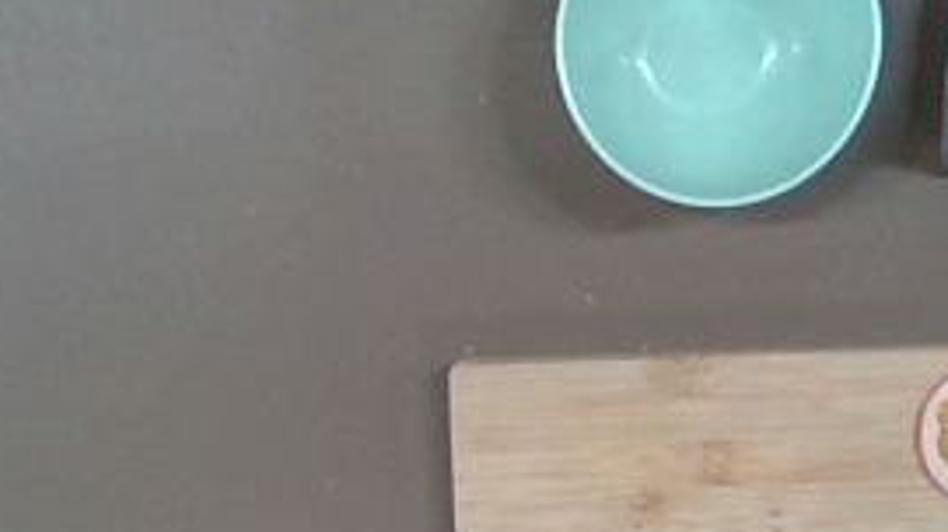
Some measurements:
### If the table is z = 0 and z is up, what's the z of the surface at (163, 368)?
0.0 inches

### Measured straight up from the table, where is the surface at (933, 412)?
0.7 inches

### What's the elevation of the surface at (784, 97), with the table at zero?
0.9 inches

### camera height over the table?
22.4 inches

